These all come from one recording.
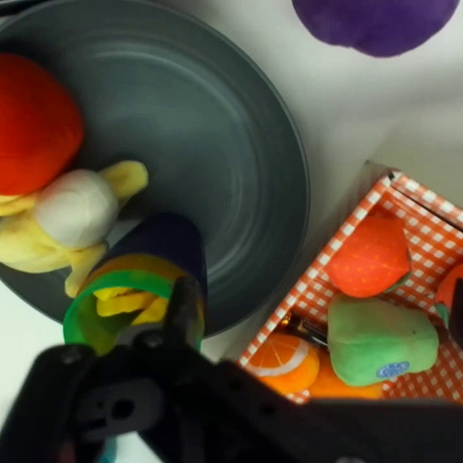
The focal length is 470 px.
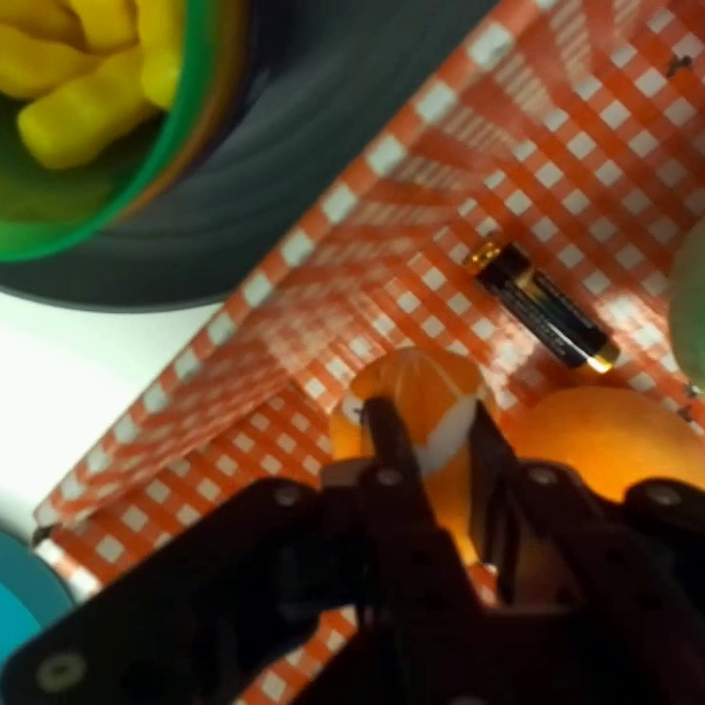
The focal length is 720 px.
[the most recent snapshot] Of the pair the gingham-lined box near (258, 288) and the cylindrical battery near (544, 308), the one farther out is the cylindrical battery.
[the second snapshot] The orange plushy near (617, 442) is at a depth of 17.6 cm.
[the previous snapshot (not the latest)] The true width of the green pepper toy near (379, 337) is 5.5 cm.
